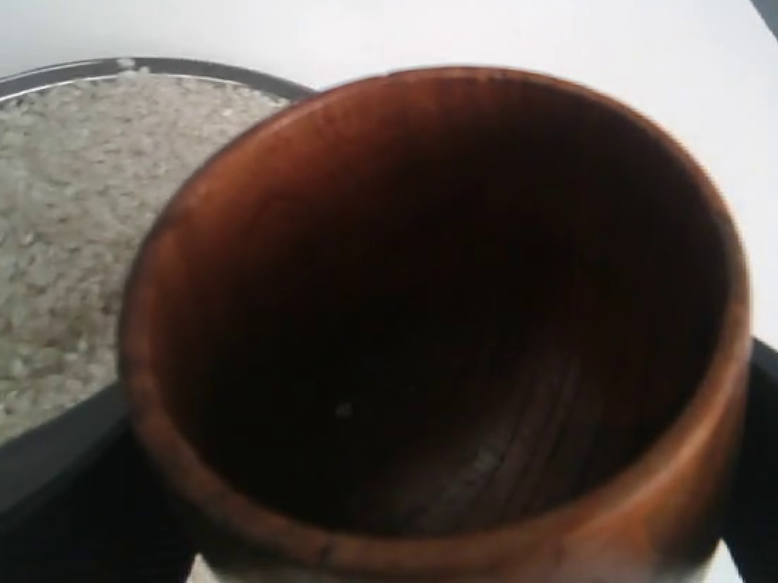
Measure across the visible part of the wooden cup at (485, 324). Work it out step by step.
Real size: about 6.9 cm
Opposite edges: (120, 324), (750, 324)
Apparent size = 750 - 120 = 630 px
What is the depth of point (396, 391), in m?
0.130
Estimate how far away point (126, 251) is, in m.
0.195
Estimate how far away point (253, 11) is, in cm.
30.4
